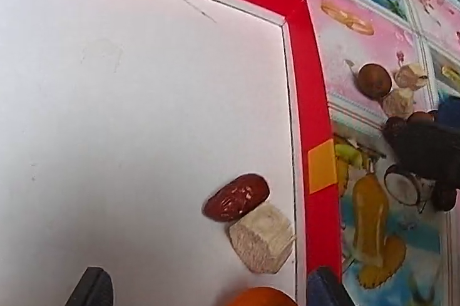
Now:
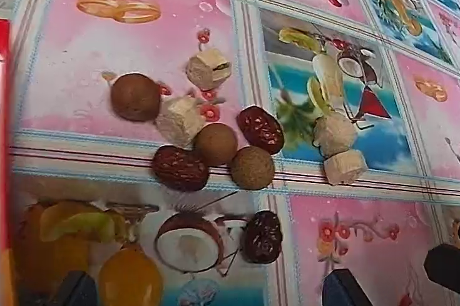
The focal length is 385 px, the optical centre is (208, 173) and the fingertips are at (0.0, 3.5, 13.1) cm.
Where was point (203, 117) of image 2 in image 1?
[413, 106]
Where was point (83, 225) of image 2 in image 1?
[344, 152]
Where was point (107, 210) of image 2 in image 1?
[358, 148]
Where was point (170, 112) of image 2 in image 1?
[398, 95]
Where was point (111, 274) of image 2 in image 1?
[360, 189]
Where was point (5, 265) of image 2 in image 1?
[307, 161]
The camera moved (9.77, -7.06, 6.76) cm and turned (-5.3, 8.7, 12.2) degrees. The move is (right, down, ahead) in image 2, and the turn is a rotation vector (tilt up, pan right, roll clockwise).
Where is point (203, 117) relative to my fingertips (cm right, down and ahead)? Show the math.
Same point in image 1: (413, 106)
Lens distortion: too large to triangulate
Depth by eye ≈ 19.2 cm
Right of the camera = (x - centre x) × depth / focal length = (203 - 208) × 19.2 / 385 = -0.2 cm
Down from the camera = (y - centre y) × depth / focal length = (117 - 173) × 19.2 / 385 = -2.8 cm
Offset = (right, down, depth) - fingertips = (-0.2, -2.8, 19.2) - (0.0, 3.5, 13.1) = (-0.2, -6.3, 6.1) cm
Between the fingers? no
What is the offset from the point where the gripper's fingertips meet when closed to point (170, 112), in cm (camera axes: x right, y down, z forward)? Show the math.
Same point in image 1: (398, 95)
Lens distortion: too large to triangulate
Depth by eye ≈ 18.3 cm
Right of the camera = (x - centre x) × depth / focal length = (170 - 208) × 18.3 / 385 = -1.8 cm
Down from the camera = (y - centre y) × depth / focal length = (112 - 173) × 18.3 / 385 = -2.9 cm
Offset = (right, down, depth) - fingertips = (-1.8, -2.9, 18.3) - (0.0, 3.5, 13.1) = (-1.8, -6.4, 5.2) cm
Between the fingers? no
